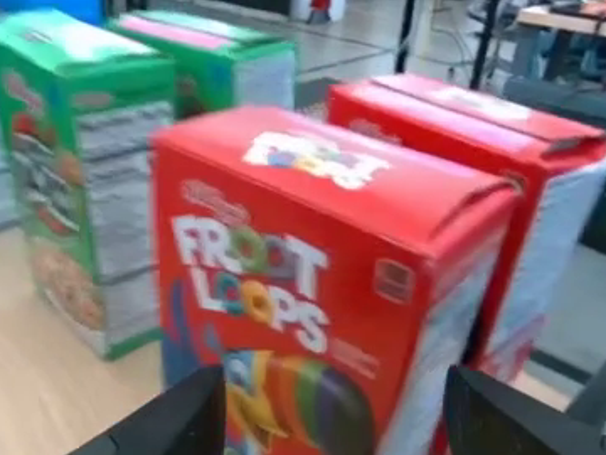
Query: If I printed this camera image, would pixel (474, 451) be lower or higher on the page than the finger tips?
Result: lower
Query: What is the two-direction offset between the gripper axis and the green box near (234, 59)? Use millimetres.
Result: 30 to the left, then 67 up
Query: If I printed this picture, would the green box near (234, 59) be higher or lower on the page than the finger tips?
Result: higher
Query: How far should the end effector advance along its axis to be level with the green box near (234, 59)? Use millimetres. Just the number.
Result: 116
